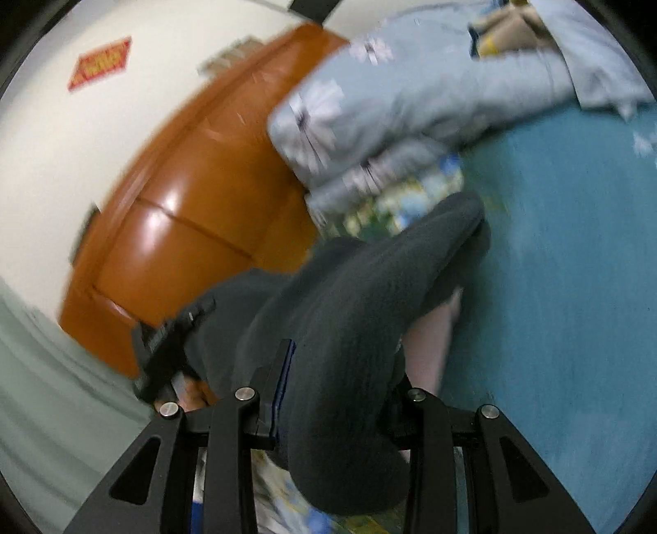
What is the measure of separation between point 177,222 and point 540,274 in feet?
2.25

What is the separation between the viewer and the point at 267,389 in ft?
0.25

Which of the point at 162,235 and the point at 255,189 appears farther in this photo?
the point at 255,189

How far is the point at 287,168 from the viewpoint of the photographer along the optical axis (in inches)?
26.13

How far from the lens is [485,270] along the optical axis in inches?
8.84

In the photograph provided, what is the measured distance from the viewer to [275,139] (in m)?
0.55

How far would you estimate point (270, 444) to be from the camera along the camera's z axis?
6.1 cm

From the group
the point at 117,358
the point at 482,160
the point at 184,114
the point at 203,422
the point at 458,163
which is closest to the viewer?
the point at 203,422

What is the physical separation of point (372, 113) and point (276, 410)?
48.0 centimetres

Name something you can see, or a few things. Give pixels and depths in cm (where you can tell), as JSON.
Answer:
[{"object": "teal floral sheet", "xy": [554, 287]}, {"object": "polished wooden headboard", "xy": [184, 214], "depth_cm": 54.3}, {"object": "pale blue flowered duvet", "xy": [410, 102], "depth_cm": 32.6}, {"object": "red wall decoration", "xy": [100, 61]}]

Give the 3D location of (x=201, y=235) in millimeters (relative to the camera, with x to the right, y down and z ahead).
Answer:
(-309, -117, 557)

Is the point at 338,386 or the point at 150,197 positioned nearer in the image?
the point at 338,386

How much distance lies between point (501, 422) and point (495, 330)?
0.17 m

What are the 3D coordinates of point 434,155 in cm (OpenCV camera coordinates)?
(18.0, -21.4, 36.1)

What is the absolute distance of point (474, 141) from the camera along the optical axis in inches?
12.08

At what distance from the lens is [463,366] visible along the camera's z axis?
198 millimetres

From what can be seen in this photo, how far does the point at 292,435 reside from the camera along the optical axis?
0.06 m

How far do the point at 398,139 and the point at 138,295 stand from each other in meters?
0.65
